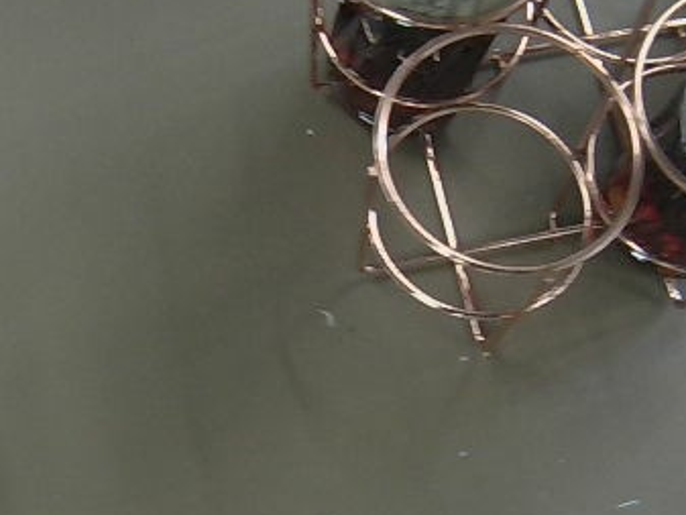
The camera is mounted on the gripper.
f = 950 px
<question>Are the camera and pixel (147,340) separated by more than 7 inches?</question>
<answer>yes</answer>
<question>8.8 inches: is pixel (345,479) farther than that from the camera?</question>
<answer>yes</answer>
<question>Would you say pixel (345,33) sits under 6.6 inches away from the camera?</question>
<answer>no</answer>
